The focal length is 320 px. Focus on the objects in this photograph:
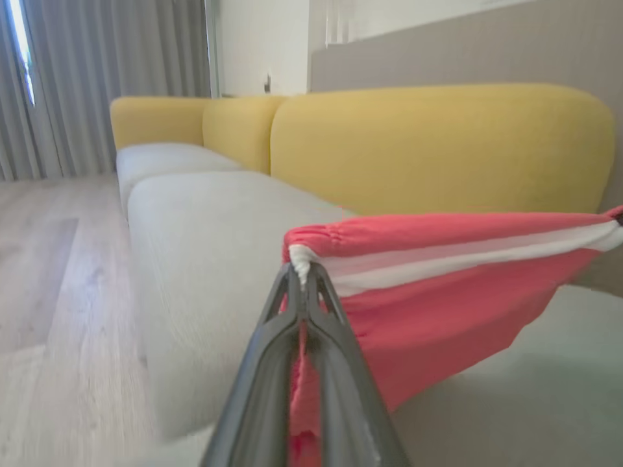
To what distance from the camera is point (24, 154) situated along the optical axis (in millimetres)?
2500

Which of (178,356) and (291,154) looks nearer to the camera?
(178,356)

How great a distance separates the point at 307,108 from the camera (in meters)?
1.191

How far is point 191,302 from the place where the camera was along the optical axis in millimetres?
451

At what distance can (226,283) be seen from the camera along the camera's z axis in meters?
0.481

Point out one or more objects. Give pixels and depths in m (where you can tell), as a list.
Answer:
- red garment (437, 305)
- grey sofa (209, 259): 0.550 m

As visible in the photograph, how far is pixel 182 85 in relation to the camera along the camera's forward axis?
298.0 centimetres

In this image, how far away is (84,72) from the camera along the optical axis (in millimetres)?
2560

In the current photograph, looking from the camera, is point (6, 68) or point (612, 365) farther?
point (6, 68)

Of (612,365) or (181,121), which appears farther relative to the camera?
(181,121)

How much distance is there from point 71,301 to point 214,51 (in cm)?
260.5

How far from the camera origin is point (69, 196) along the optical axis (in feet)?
6.956

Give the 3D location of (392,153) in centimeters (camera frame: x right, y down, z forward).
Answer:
(20.4, -20.0, 81.2)

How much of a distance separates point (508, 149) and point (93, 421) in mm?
975

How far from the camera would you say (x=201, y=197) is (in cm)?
90.0

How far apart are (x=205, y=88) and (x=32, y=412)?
3091mm

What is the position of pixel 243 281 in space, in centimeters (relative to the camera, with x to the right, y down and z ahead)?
(-10.5, 7.5, 48.7)

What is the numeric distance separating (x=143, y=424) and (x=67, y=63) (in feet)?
10.006
